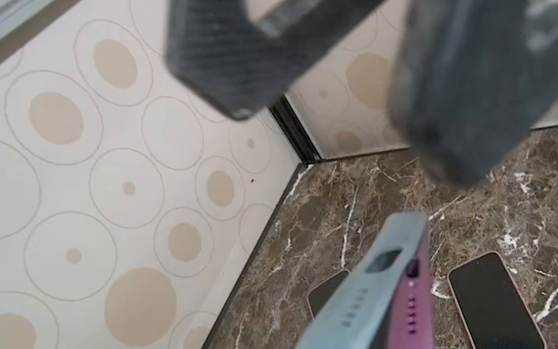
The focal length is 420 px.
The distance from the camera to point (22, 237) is 58.6 centimetres.
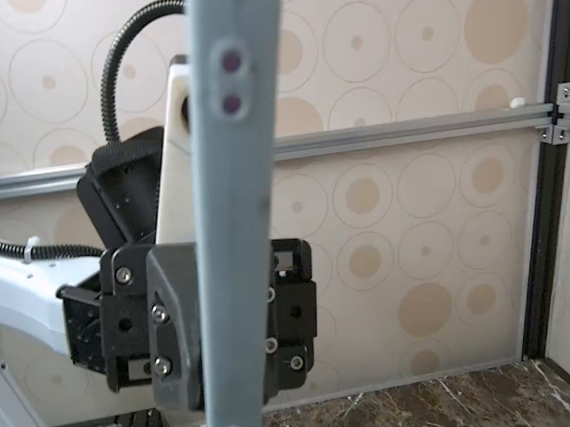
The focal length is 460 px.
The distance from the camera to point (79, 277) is 33.1 centimetres.
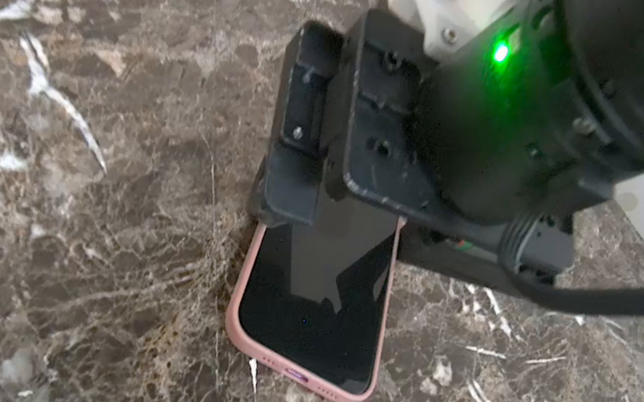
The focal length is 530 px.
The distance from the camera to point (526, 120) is 14.8 centimetres.
